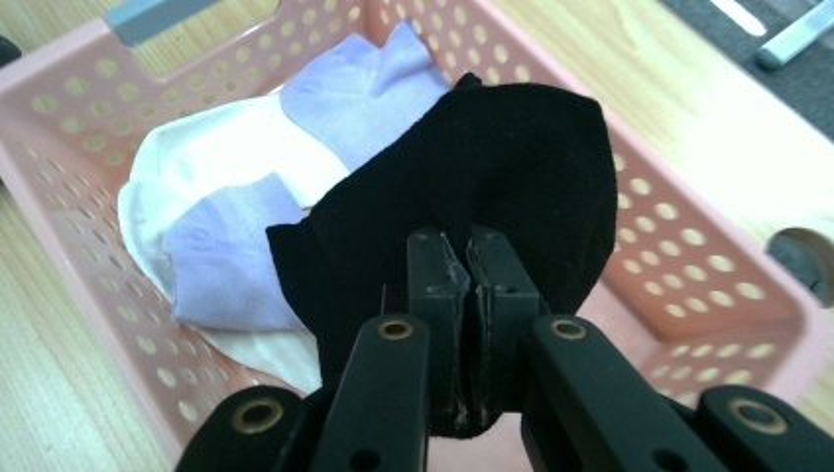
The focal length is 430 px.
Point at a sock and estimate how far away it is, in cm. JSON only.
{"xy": [362, 91], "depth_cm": 26.5}
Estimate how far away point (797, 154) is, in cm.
27.5
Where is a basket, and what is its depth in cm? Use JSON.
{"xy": [711, 319], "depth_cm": 19.9}
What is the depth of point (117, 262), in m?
0.19
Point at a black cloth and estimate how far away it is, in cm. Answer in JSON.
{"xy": [498, 164], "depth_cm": 9.6}
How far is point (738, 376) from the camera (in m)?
0.16
